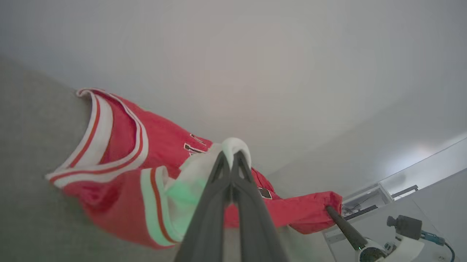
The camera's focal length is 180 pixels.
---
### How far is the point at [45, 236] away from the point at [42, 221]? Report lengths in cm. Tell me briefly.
About 1.2 cm apart.

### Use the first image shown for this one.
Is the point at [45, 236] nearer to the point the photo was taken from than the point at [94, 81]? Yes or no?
yes

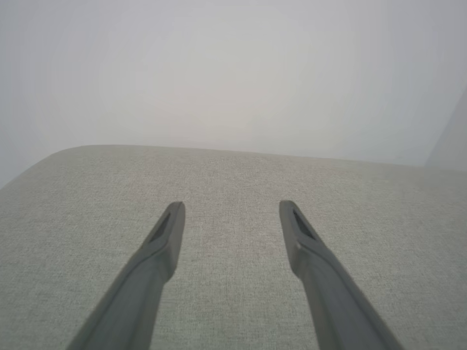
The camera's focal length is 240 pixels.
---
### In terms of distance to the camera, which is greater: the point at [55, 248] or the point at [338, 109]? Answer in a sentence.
The farther one is the point at [338, 109].

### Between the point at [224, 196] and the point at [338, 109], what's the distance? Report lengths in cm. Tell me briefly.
Roughly 47.8 cm.

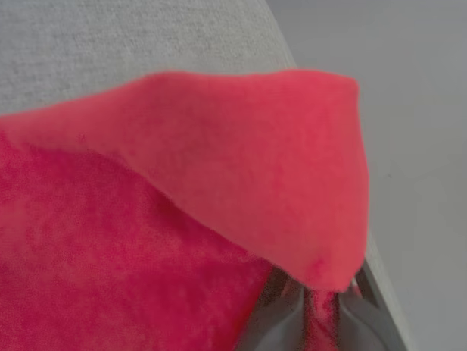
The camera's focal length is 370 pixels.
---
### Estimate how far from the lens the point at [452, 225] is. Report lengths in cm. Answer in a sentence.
That's 46.2 cm.

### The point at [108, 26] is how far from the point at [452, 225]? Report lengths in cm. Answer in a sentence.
It comes to 46.1 cm.

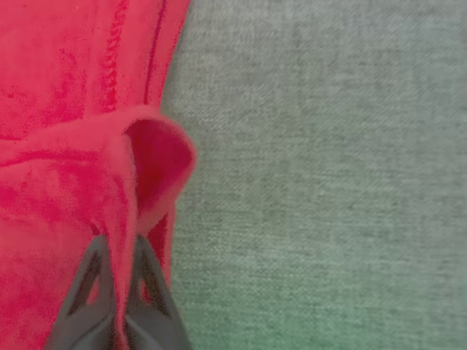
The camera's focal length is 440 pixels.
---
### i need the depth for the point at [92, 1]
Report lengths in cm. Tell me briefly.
Somewhere near 12.9 cm.

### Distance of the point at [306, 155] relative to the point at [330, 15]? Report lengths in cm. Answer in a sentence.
It's about 4.4 cm.

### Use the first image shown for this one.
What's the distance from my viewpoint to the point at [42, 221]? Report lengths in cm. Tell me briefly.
Roughly 12.4 cm from the viewpoint.

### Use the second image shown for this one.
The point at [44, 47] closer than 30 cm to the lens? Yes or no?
no

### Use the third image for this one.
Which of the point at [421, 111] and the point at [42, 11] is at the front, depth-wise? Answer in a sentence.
Pretty sure it's the point at [42, 11].

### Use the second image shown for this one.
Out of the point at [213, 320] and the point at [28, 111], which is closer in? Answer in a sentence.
The closer one is the point at [213, 320].

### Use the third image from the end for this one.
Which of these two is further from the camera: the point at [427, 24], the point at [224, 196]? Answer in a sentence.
The point at [427, 24], it's more distant.

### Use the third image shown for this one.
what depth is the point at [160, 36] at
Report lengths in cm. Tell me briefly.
Close to 22.4 cm.

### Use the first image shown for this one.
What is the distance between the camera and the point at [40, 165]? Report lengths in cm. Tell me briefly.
Around 14.7 cm.

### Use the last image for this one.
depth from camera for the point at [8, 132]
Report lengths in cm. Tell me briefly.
Close to 11.5 cm.

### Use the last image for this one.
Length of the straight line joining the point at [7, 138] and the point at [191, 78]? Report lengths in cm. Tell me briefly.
Just about 5.6 cm.

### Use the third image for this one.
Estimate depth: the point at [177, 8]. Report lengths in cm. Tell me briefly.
Roughly 23.6 cm.

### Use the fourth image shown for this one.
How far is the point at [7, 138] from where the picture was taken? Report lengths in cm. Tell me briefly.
Roughly 11.4 cm.

